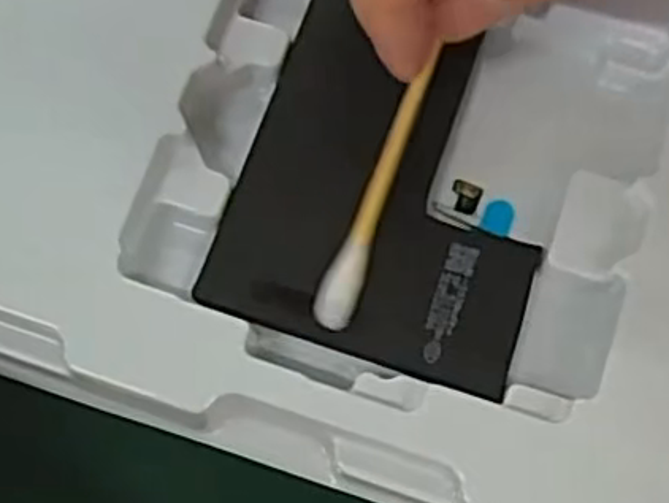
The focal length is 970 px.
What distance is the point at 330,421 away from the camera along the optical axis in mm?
171

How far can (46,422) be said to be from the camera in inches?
7.30

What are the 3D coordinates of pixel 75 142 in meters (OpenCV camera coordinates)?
(-0.051, -0.021, 0.189)

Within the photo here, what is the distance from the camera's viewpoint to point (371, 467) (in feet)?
0.561

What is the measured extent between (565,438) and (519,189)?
0.175 feet

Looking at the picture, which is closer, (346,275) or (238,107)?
(346,275)

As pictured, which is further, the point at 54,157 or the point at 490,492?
the point at 54,157

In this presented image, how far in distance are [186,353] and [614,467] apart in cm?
7.7

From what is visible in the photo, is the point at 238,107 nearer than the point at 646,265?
No

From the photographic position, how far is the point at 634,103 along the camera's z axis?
20.5 cm

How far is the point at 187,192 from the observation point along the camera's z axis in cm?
19.0

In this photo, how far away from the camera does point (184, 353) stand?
0.568ft

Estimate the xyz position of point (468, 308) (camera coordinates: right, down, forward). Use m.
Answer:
(0.025, 0.011, 0.184)

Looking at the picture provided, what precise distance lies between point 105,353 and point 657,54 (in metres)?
0.123

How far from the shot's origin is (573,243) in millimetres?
186

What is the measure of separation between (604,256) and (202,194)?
3.07 inches

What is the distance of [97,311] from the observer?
176 mm

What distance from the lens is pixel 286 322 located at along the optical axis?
0.184 m

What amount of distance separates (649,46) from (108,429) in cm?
13.1

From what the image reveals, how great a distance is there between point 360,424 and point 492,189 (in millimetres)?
57

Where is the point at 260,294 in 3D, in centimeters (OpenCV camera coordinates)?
(-1.4, 0.8, 18.5)
